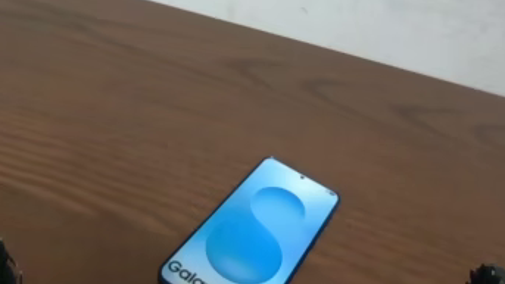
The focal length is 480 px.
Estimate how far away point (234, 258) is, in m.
0.331
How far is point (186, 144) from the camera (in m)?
0.422
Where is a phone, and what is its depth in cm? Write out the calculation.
Location: (230, 268)
Endpoints: (210, 217), (294, 270)
Span in pixels = √((294 - 210)² + (270 - 217)²) = 99 px
Physical span ≈ 7.2 cm
Distance from the camera = focal length × physical span / span in pixels = 480 × 7.2 / 99 = 34.9 cm
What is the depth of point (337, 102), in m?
0.529
